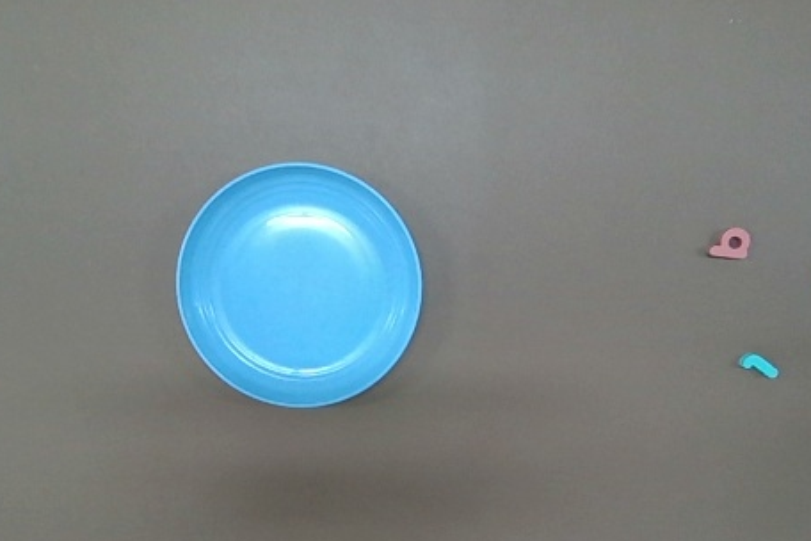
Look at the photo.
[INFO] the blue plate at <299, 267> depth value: 57 centimeters
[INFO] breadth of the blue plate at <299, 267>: 20 centimeters
